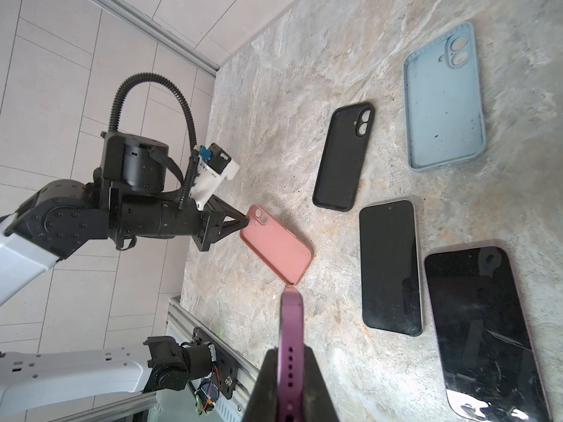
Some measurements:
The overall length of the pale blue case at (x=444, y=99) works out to 150 mm.
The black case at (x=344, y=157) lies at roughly 363 mm from the camera.
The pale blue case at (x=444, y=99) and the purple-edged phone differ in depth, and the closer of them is the purple-edged phone.
